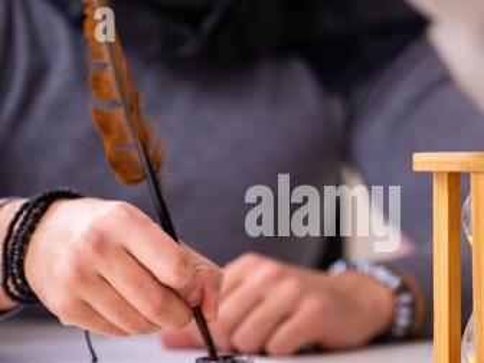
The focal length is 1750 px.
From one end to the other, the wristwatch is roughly 0.08 m.
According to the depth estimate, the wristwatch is 1.66 m from the camera.
